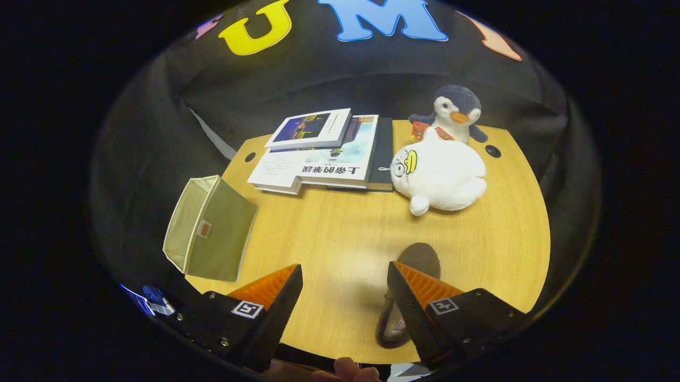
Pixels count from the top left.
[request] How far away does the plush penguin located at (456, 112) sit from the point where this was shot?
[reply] 0.240 m
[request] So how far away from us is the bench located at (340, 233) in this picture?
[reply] 0.364 m
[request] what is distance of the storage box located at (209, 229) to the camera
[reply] 0.295 m
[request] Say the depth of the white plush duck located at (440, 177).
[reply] 0.262 m
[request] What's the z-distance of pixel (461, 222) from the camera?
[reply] 0.300 m
